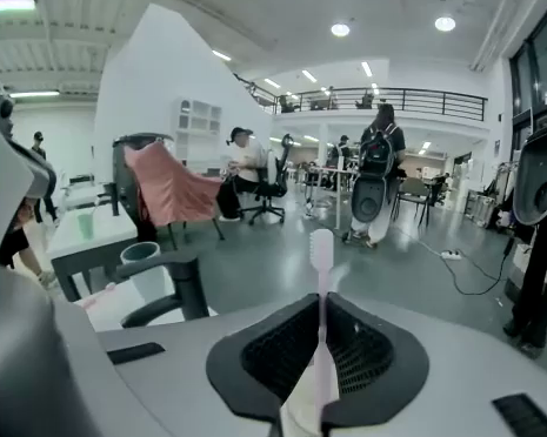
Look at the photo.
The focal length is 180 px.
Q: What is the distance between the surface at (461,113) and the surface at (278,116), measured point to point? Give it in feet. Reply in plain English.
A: Just about 20.1 feet.
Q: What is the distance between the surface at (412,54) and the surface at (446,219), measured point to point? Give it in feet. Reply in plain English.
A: Just about 16.6 feet.
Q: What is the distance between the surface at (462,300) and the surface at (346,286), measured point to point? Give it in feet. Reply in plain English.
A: Just about 2.9 feet.
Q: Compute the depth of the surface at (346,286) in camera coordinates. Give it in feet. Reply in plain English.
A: Approximately 3.6 feet.
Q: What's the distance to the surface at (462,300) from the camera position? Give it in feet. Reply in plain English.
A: Estimated at 2.4 feet.
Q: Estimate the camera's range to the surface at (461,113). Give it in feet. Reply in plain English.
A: It's roughly 8.5 feet from the lens.
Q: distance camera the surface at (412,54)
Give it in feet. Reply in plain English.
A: Depth: 9.6 feet.
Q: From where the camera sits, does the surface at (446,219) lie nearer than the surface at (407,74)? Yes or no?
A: Yes.
